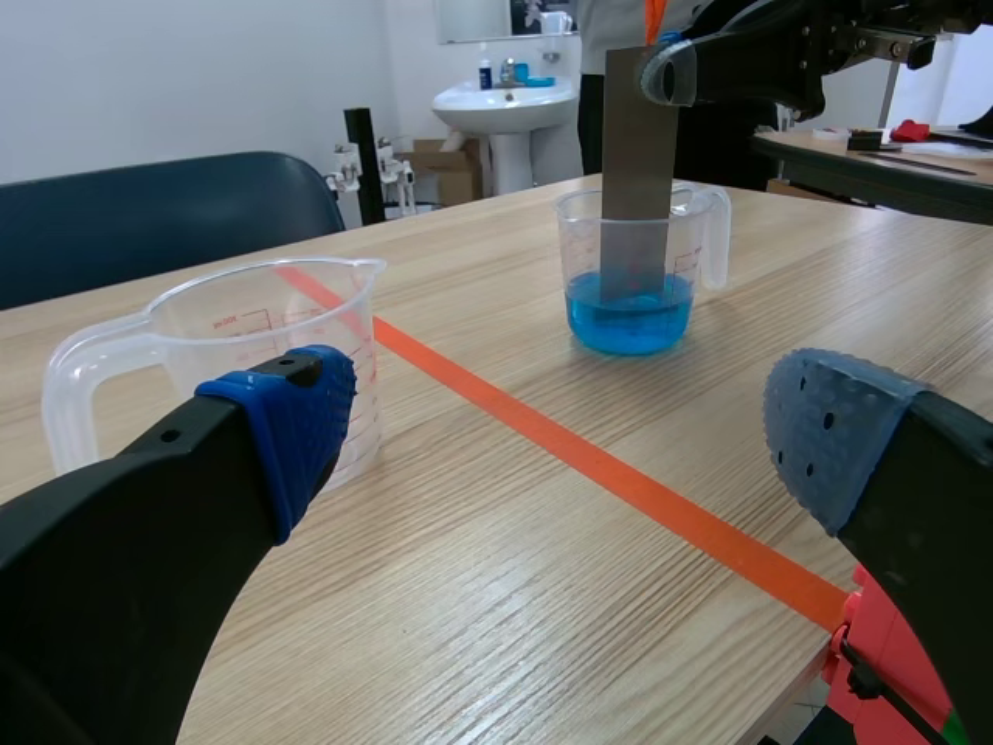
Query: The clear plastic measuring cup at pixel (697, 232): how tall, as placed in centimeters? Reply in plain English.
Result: Its top is 8.7 cm up.
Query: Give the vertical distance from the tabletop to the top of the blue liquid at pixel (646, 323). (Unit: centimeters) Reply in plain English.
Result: Its top is 4.5 cm up.
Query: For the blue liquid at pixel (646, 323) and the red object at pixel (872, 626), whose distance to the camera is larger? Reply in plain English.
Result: The blue liquid is the farther one.
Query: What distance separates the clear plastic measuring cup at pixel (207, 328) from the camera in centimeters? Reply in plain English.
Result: Close to 27.0 cm.
